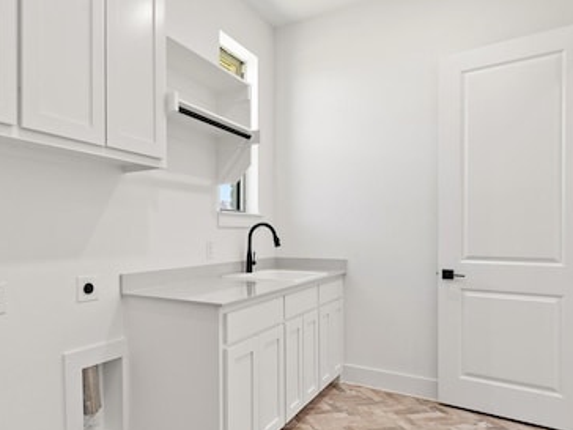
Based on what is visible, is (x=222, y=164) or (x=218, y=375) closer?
(x=218, y=375)

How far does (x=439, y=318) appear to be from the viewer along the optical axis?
3.14 m

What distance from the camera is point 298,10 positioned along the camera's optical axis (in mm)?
3626

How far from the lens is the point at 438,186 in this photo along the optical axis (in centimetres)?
321

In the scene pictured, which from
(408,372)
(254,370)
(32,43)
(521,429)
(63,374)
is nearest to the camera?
(32,43)

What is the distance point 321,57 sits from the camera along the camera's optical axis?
372 centimetres

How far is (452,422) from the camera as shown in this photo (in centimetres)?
282

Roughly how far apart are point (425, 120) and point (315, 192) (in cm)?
94

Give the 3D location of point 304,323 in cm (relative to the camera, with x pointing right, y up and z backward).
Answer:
(9, -67, -274)

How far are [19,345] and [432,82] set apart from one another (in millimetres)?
3042

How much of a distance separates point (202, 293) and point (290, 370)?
0.76 m

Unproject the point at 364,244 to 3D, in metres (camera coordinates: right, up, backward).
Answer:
(0.56, -0.23, -3.49)

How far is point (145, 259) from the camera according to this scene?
230cm

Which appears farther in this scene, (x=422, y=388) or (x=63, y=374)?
(x=422, y=388)

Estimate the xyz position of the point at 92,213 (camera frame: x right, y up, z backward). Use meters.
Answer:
(-0.92, 0.01, -1.98)

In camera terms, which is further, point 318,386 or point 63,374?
point 318,386

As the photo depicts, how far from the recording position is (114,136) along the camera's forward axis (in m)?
1.77

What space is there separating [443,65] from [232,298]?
2245mm

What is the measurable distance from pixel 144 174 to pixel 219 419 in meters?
1.29

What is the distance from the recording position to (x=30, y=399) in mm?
1645

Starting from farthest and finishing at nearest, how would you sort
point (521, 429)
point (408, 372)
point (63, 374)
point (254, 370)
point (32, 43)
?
point (408, 372)
point (521, 429)
point (254, 370)
point (63, 374)
point (32, 43)

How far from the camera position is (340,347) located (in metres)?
3.43

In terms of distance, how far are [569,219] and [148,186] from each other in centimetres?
240
